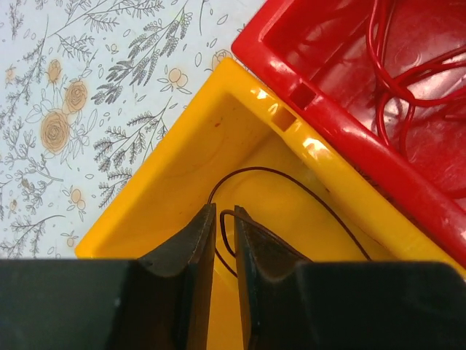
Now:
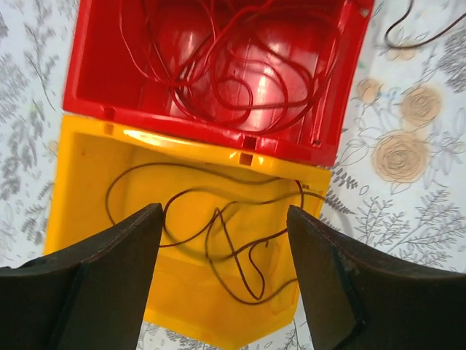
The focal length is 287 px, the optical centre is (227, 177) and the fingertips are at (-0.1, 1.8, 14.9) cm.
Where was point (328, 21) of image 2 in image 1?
out of view
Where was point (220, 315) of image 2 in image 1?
out of view
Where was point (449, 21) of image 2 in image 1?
out of view
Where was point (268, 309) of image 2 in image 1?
out of view
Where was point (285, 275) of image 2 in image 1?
out of view
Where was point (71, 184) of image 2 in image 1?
[178, 156]
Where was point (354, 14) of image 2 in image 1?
out of view
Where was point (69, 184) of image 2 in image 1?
[176, 154]
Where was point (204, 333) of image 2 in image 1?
out of view
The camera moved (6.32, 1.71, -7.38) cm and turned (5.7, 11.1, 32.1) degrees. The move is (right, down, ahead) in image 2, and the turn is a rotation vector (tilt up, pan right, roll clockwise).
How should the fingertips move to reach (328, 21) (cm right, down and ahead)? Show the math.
Match in image 1: out of view, so can't triangulate
Depth by eye ≈ 21.2 cm
Right of the camera ≈ 7.6 cm
Down from the camera ≈ -11.7 cm
Offset = (right, down, depth) - fingertips = (7.6, -11.7, 21.2) - (-0.1, 1.8, 14.9) = (7.7, -13.5, 6.3) cm
Between the fingers? no
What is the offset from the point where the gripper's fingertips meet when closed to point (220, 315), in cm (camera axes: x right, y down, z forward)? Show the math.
Match in image 1: out of view, so can't triangulate
Depth by eye ≈ 19.0 cm
Right of the camera = (x - centre x) * depth / focal length = (220 - 227) * 19.0 / 287 = -0.5 cm
Down from the camera = (y - centre y) * depth / focal length = (315 - 177) * 19.0 / 287 = 9.1 cm
Offset = (right, down, depth) - fingertips = (-0.5, 9.1, 19.0) - (-0.1, 1.8, 14.9) = (-0.4, 7.3, 4.1) cm
Between the fingers? no
